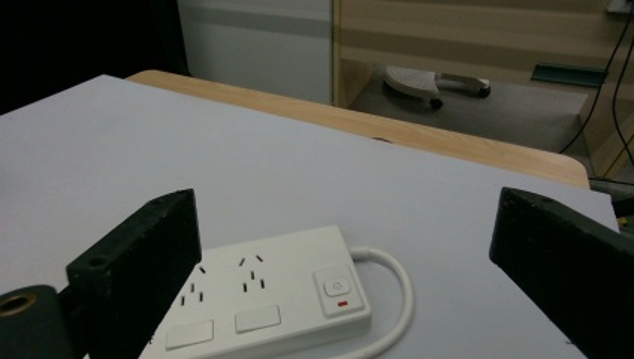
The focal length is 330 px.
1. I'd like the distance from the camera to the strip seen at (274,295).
9.0 in
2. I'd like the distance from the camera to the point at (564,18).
42.2 in
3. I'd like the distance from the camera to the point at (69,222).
12.7 in
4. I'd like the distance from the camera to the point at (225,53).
66.0 in
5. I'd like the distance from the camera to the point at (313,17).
54.9 in
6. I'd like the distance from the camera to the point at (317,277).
9.4 in
